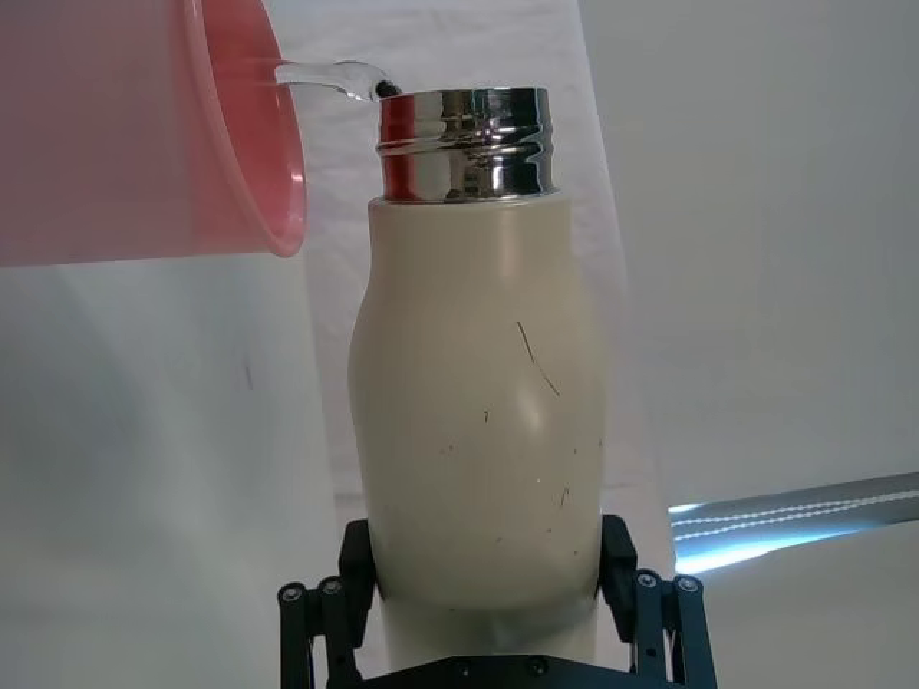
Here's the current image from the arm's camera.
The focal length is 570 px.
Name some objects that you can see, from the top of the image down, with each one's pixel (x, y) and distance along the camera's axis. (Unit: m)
1. white cloth: [422, 46]; 0.580 m
2. pink plastic cup: [129, 128]; 0.099 m

